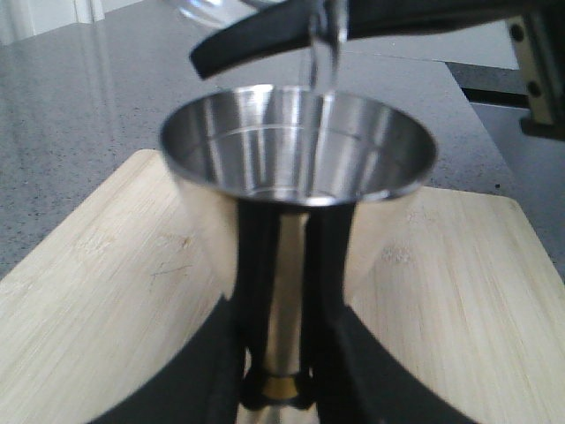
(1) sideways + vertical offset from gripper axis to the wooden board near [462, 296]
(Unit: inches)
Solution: right by 3.6 in, down by 2.1 in
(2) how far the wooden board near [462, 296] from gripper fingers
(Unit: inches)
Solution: approximately 5.5 in
